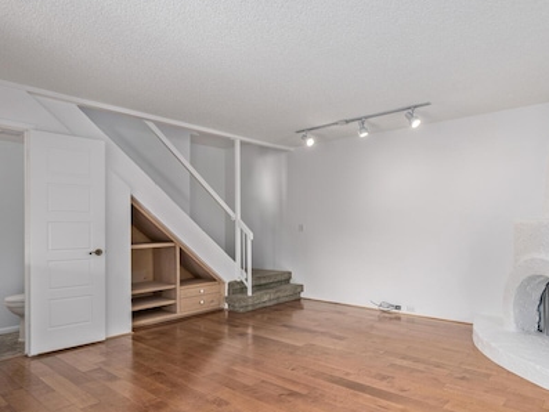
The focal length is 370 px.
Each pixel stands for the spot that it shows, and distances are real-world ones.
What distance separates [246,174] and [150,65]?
388cm

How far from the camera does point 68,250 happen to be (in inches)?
153

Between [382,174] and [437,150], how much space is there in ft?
2.70

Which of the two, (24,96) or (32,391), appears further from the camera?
(24,96)

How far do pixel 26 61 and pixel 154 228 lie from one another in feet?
7.72

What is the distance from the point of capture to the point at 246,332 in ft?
13.6

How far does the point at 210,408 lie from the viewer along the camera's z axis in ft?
7.87

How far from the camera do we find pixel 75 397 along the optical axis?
8.81 ft

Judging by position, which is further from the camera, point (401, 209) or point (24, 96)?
point (401, 209)

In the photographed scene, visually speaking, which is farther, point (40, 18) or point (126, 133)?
point (126, 133)

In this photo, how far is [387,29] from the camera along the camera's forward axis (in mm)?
2451

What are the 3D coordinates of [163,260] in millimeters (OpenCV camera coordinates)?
(-1497, 782, 5324)

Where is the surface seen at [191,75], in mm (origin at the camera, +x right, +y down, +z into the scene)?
(-687, -1128, 3398)

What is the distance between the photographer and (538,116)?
3643 mm

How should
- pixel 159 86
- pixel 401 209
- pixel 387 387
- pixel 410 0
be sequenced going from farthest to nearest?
pixel 401 209 > pixel 159 86 > pixel 387 387 > pixel 410 0

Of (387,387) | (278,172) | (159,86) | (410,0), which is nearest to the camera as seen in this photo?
(410,0)

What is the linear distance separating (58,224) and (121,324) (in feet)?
4.23

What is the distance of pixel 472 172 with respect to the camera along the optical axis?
4.11 metres

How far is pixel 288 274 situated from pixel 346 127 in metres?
2.59

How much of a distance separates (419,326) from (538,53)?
2.96m

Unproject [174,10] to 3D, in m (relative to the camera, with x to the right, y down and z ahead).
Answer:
(-0.58, -1.18, 2.41)

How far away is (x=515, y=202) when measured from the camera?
12.3 ft

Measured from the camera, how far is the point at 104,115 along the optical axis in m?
5.20
